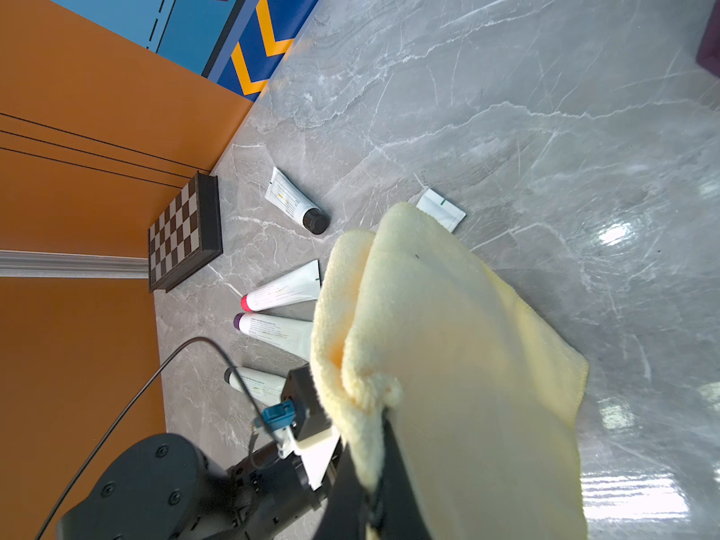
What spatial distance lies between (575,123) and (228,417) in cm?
63.4

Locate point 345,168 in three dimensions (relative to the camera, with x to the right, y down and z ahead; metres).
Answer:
(-0.018, -0.122, 0.390)

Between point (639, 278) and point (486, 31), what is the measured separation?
0.774 ft

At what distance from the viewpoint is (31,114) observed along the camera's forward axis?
497mm

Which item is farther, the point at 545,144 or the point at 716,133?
the point at 545,144

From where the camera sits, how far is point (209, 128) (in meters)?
0.614

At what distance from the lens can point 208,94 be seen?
0.557 m

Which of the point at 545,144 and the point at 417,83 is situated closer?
the point at 545,144

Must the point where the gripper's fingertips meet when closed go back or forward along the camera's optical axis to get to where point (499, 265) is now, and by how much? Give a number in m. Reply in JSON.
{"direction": "forward", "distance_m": 0.162}

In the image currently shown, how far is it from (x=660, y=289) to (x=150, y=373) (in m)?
0.995

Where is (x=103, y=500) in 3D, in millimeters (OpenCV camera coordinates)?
(-146, 122, 181)

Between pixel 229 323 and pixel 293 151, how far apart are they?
1.037 ft

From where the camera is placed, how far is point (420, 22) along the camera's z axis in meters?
0.322

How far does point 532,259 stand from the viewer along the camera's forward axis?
241 mm

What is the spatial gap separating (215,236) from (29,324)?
0.511 metres

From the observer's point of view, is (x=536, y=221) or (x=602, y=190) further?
(x=536, y=221)

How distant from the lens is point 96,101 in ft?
1.673

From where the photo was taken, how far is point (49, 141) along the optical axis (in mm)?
543

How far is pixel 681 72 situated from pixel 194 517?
401mm

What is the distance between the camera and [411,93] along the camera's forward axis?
12.85 inches

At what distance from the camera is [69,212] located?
687 mm

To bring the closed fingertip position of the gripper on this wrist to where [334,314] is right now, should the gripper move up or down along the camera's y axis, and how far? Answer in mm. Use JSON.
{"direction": "up", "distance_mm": 35}

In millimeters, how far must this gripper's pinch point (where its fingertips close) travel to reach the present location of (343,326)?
33

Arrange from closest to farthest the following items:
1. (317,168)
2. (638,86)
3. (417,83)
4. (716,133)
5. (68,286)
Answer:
(716,133) < (638,86) < (417,83) < (317,168) < (68,286)

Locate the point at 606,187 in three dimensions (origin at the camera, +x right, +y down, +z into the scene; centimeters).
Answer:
(17.8, -5.5, 21.0)

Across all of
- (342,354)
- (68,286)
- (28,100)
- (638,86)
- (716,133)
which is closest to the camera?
(342,354)

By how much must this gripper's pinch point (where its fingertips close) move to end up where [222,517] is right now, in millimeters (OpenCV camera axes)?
(-99, 110, 119)
